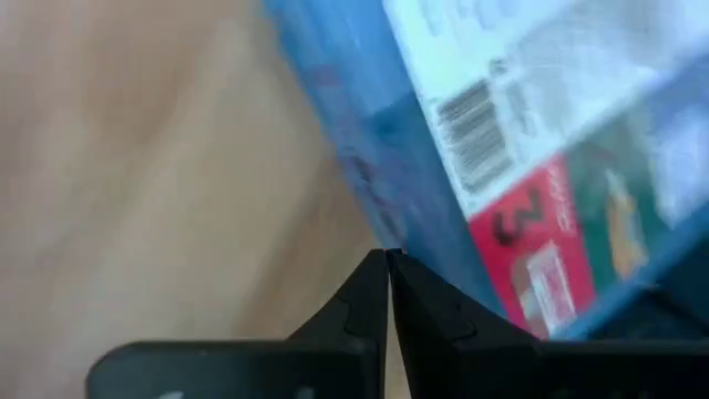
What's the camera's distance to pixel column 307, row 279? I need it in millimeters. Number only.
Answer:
133
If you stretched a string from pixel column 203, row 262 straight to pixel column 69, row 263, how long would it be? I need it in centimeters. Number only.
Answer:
3.6
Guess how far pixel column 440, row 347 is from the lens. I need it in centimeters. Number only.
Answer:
6.2
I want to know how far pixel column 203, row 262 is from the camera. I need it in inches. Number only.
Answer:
4.5
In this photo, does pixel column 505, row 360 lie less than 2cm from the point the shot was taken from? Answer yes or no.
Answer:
No.
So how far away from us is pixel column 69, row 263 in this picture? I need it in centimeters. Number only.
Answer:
10.2
